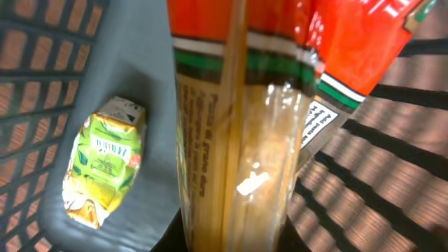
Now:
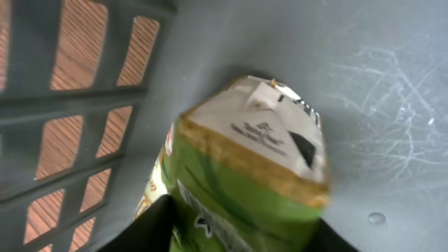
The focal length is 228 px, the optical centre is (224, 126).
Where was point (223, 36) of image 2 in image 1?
[107, 82]
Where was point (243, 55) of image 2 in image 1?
[116, 89]
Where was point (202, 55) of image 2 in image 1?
[98, 89]
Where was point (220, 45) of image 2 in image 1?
[106, 85]
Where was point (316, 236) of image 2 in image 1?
on the gripper
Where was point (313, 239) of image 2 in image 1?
on the gripper
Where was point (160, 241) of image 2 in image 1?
on the gripper
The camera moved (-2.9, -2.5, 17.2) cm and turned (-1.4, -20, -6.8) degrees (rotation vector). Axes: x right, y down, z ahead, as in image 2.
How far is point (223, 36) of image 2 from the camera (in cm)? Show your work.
Same point in image 1: (107, 82)
Lens distortion: small
Without the rotation = (107, 82) rotated by (1.4, 20, 6.8) degrees = (200, 73)
Shift in y = 73 - 36 = 37 px
Pixels from centre = 73 - 126 = -53 px
Depth = (focal length · move down - pixels from centre · move ahead) / shift = (228 · (-2.5) - (-53) · 17.2) / 37 = (-570 - (-911.6)) / 37 = 341.6 / 37 = 9.2 cm
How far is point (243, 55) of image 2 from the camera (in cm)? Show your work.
Same point in image 1: (116, 89)
Lens distortion: small
Without the rotation = (116, 89) rotated by (1.4, 20, 6.8) degrees = (207, 80)
Shift in x = 207 - 243 = -36 px
Pixels from centre = 207 - 224 = -17 px
Depth = (focal length · move right - pixels from centre · move ahead) / shift = (228 · (-2.9) - (-17) · 17.2) / (-36) = (-661.2 - (-292.4)) / (-36) = -368.8 / (-36) = 10.2 cm
